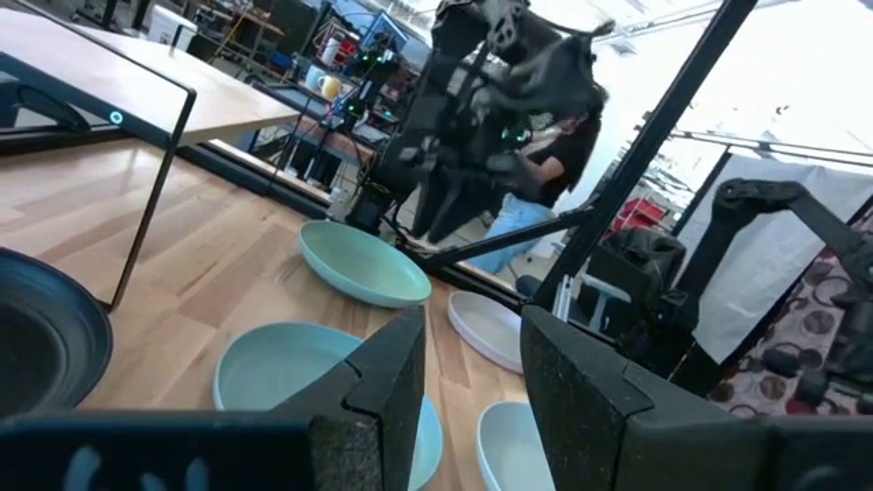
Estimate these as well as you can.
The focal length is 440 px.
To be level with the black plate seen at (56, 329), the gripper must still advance 14.8 cm.
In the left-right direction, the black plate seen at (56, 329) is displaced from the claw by 25.6 cm left.
